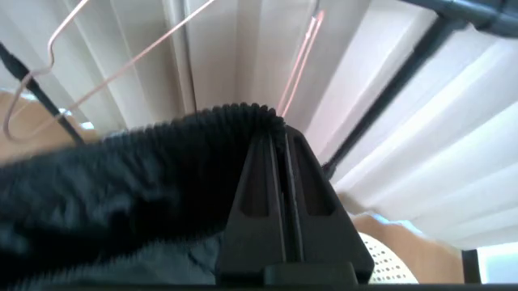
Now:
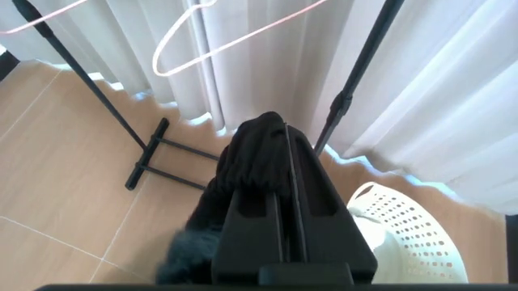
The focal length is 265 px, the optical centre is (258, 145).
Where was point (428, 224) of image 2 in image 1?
[398, 267]
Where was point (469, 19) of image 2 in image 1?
[427, 98]
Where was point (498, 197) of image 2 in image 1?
[454, 235]
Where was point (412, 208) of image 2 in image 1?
[383, 252]
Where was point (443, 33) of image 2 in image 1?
[407, 105]
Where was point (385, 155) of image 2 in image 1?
[357, 200]
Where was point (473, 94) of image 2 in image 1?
[432, 153]
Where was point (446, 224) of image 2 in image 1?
[412, 261]
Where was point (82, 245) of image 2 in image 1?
out of view
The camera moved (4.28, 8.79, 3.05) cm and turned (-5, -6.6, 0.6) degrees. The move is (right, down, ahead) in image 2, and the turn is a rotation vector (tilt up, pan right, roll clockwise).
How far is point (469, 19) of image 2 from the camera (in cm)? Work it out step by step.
In image 1: (427, 98)
Lens distortion: small
Without the rotation = (427, 98) rotated by (5, 6.6, -0.6) degrees = (477, 66)
Disparity in y = 66 - 19 = 47 px
Pixels from centre = 66 - 145 = -79 px
Depth = (focal length × move down - pixels from centre × move ahead) / disparity = (265 × 8.79 - (-79) × 3.05) / 47 = (2329.35 - (-240.95)) / 47 = 2570.3 / 47 = 54.7 cm
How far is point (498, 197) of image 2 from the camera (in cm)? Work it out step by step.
In image 1: (454, 235)
Lens distortion: small
Without the rotation = (454, 235) rotated by (5, 6.6, -0.6) degrees = (500, 215)
Disparity in y = 215 - 197 = 18 px
Pixels from centre = 215 - 145 = 70 px
Depth = (focal length × move down - pixels from centre × move ahead) / disparity = (265 × 8.79 - 70 × 3.05) / 18 = (2329.35 - 213.5) / 18 = 2115.85 / 18 = 117.5 cm
